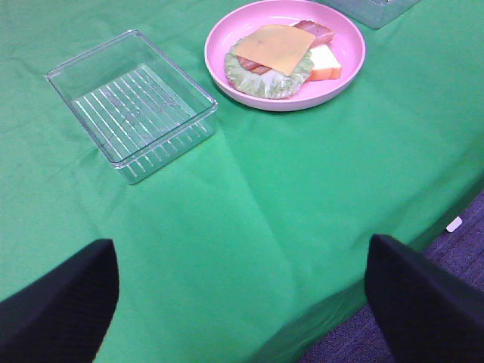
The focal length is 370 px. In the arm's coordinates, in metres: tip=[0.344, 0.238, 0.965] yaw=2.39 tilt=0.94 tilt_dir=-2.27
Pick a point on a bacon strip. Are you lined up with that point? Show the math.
Bacon strip: at (323, 33)
Spot straight below the gripper: (252, 353)
Offset right in the image ≈ 0.101 m
Offset up in the image ≈ 0.383 m
Image right, in the arm's axes = (cos(yaw), sin(yaw)) = (cos(2.39), sin(2.39)) = (-0.731, 0.683)
Image up, in the arm's axes = (-sin(yaw), cos(yaw)) = (-0.683, -0.731)
Move = offset right * image right + offset up * image up = 0.101 * (-0.731, 0.683) + 0.383 * (-0.683, -0.731) = (-0.335, -0.211) m
Target = tip + move = (0.344, 0.238) + (-0.335, -0.211) = (0.009, 0.027) m
Distance to move = sqrt((-0.335)^2 + (-0.211)^2) = 0.396 m
Lined up (within 0.02 m)? 0.396 >= 0.02, so no
